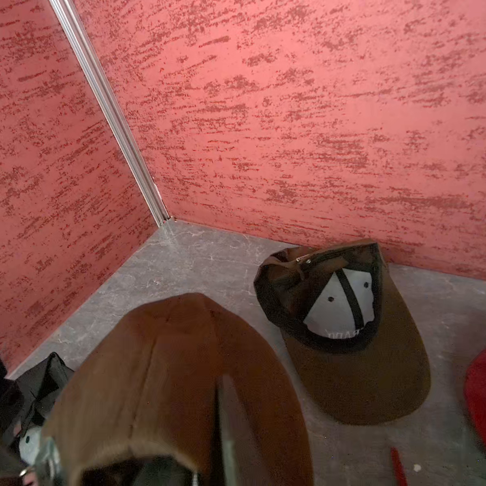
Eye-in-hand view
1. How far are the gripper fingertips from the upturned cap @ [364, 378]? Tell me briefly.
Around 336 mm, I'd say.
